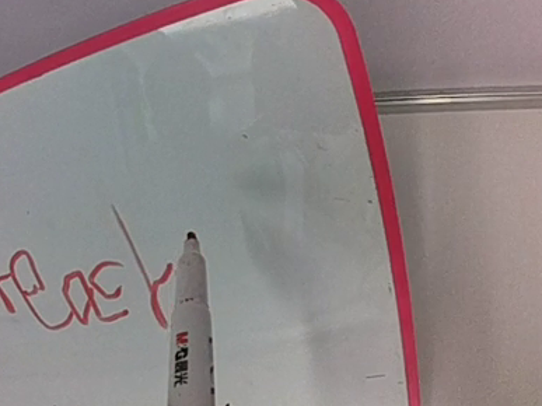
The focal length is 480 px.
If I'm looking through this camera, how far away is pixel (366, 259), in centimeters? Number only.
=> 19
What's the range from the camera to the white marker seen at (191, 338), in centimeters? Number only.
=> 11
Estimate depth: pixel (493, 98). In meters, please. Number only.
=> 0.45
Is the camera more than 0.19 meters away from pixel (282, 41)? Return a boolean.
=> False
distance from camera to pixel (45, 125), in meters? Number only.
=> 0.17
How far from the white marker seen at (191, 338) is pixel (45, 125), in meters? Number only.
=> 0.11
